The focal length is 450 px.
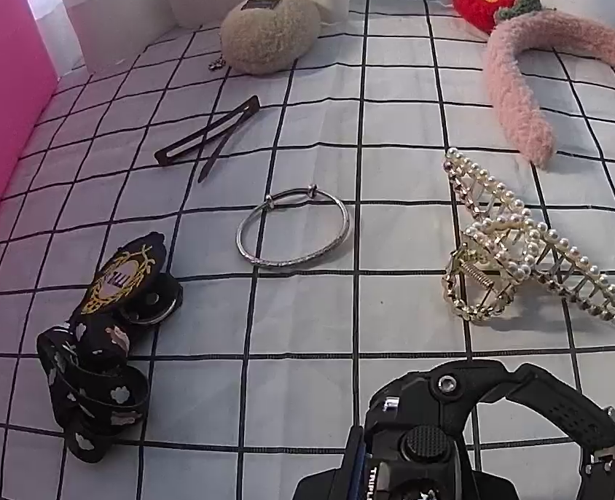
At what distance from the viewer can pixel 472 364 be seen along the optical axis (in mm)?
91

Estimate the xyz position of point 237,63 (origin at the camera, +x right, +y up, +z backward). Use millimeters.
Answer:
(-51, 123, -277)

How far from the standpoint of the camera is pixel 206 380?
0.182 m

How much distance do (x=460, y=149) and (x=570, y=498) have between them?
0.181 m

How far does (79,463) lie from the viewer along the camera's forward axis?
17.1cm

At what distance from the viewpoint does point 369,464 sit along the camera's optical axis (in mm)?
81

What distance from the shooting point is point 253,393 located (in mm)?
176

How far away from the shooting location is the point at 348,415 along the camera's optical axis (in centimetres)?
16.5

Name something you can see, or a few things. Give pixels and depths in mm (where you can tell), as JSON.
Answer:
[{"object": "pink fluffy headband", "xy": [600, 35], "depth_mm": 248}, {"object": "thin silver bracelet", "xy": [293, 229]}, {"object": "dark hair clip", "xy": [208, 131], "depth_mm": 265}, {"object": "black digital watch", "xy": [427, 401], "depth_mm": 85}]

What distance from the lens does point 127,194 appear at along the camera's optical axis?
0.819 ft

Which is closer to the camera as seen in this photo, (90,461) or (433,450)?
(433,450)

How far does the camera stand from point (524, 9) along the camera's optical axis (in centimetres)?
25.1

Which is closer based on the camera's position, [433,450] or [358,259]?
[433,450]

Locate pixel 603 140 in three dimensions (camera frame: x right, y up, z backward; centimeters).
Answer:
(17.3, 7.5, -22.4)

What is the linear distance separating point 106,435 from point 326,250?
12.6 centimetres

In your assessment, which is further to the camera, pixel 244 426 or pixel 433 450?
pixel 244 426

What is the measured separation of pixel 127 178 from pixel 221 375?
0.144 metres

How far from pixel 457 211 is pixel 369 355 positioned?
8.3 centimetres
